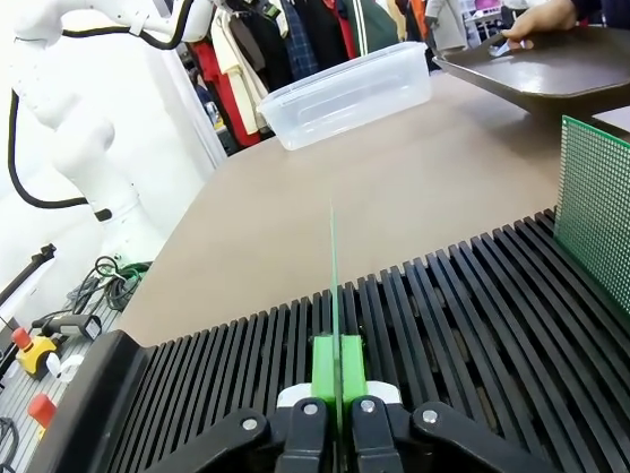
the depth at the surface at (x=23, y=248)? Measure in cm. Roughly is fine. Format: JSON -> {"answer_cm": 201}
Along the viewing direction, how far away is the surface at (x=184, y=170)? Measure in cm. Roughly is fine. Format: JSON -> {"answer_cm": 191}
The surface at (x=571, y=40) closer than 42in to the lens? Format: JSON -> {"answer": true}
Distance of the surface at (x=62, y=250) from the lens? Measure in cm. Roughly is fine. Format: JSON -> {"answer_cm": 200}
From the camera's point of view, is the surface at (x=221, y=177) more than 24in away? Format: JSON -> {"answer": true}
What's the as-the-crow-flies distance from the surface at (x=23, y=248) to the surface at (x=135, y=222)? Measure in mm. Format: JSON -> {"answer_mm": 1772}
